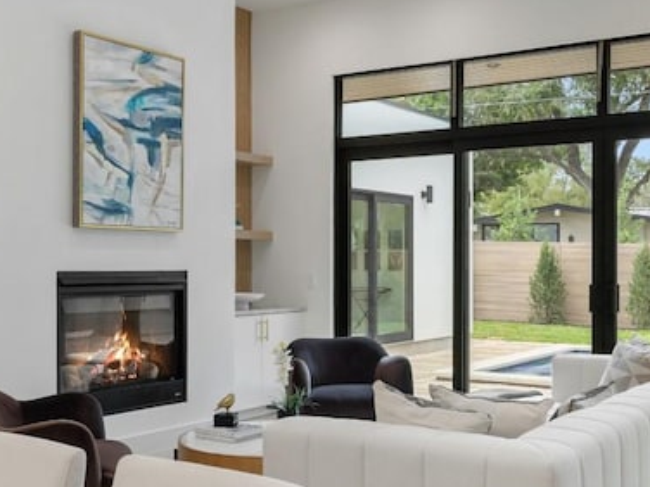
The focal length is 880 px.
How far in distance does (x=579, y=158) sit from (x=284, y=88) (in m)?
2.74

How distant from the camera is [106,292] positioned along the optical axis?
555cm

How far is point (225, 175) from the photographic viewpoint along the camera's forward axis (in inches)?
251

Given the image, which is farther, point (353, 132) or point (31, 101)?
point (353, 132)

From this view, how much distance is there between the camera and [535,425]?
9.58 ft

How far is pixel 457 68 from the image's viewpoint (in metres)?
6.95

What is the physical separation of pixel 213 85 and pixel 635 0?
9.82ft

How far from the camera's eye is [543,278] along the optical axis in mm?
6513

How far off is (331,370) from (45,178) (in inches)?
94.4

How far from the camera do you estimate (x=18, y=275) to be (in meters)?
5.01

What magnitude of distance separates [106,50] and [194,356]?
2.12 meters

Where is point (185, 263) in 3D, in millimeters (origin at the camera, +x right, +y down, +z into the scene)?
(-947, 137, 6065)

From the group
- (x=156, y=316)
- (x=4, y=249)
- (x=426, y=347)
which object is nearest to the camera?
(x=4, y=249)

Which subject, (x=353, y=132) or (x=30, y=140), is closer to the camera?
(x=30, y=140)

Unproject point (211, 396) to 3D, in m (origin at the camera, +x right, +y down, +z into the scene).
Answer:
(-0.80, 1.09, 6.30)

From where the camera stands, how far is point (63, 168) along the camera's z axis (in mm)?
5272

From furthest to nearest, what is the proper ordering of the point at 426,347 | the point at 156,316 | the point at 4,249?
the point at 426,347 → the point at 156,316 → the point at 4,249

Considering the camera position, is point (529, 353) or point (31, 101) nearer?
point (31, 101)

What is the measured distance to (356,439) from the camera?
9.19ft

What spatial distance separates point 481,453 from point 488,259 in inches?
172

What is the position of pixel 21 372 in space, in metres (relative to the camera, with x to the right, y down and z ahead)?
(-1.70, 0.73, 5.02)

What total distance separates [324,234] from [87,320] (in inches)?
101

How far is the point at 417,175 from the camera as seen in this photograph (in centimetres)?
733
